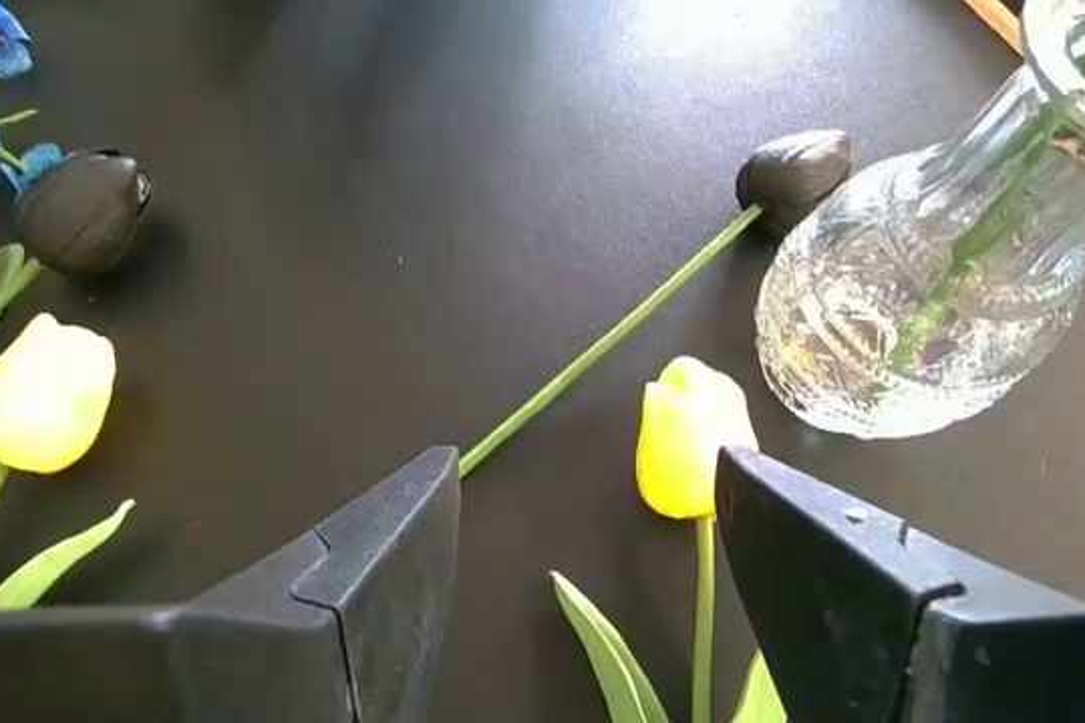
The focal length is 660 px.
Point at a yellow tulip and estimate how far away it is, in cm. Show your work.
Pixel: (33, 411)
Opposite edges: (12, 465), (65, 326)
Size in the image = √((65 − 12)² + (465 − 326)²) = 149 px
Physical size ≈ 4.3 cm
Distance from the camera = focal length × physical size ÷ size in the image = 660 × 4.3 ÷ 149 = 19.0 cm
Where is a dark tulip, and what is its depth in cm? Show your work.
Pixel: (83, 206)
Opposite edges: (38, 260), (135, 163)
Size in the image = √((135 − 38)² + (260 − 163)²) = 137 px
Physical size ≈ 4.4 cm
Distance from the camera = focal length × physical size ÷ size in the image = 660 × 4.4 ÷ 137 = 21.2 cm
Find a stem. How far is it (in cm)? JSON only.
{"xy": [677, 280], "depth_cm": 24.5}
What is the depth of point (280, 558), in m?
0.07
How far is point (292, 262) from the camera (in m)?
0.24
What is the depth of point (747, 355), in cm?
23.5
